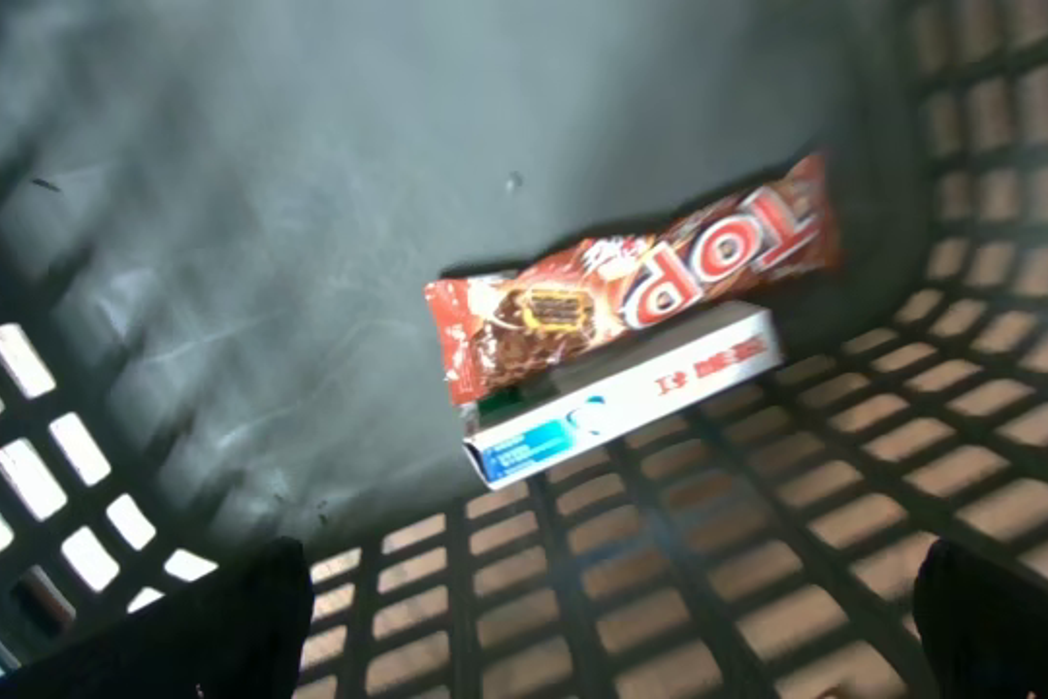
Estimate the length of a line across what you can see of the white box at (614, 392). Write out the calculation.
Physical size ≈ 12.7 cm
Endpoints: (470, 457), (771, 322)
Size in the image = √((771 - 470)² + (457 - 322)²) = 330 px
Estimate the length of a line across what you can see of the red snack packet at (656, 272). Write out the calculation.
Physical size ≈ 18.0 cm
Endpoints: (442, 345), (832, 214)
Size in the image = √((832 - 442)² + (345 - 214)²) = 411 px
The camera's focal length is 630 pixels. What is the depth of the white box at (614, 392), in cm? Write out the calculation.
Depth = focal length × physical size / size in the image = 630 × 12.7 / 330 = 24.2 cm
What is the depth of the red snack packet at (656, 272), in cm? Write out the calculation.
Depth = focal length × physical size / size in the image = 630 × 18.0 / 411 = 27.6 cm
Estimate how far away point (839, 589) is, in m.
0.175
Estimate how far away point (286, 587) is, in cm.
8.8
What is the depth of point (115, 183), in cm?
22.9
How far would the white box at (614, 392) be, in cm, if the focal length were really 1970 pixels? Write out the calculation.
Depth = focal length × physical size / size in the image = 1970 × 12.7 / 330 = 75.8 cm
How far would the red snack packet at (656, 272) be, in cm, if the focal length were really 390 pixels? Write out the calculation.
Depth = focal length × physical size / size in the image = 390 × 18.0 / 411 = 17.1 cm
